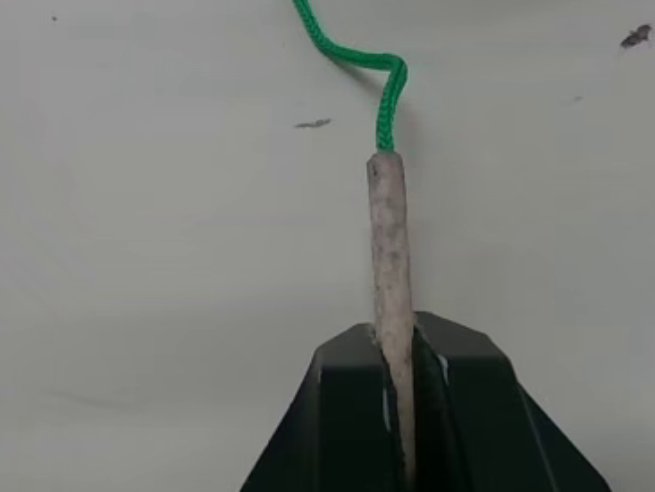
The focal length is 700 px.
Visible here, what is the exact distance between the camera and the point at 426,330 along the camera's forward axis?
0.086 m

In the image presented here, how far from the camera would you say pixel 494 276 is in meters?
0.103

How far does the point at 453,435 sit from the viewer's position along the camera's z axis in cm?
6.7

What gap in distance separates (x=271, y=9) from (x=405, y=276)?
66 millimetres

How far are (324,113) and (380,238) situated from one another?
1.35 inches

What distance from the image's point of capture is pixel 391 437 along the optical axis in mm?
67

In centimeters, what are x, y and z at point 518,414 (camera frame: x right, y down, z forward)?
(1.9, 1.7, 6.9)

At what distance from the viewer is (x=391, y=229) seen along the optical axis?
0.319 ft

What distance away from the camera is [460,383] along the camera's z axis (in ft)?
0.238

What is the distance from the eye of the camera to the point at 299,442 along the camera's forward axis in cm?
7.1

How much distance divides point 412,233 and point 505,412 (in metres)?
0.042

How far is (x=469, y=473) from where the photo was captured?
6.3 centimetres

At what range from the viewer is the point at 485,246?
0.346 ft

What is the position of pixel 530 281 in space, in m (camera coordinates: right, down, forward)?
(0.030, 0.005, 0.103)

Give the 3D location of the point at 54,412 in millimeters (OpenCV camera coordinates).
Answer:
(-40, 25, 102)
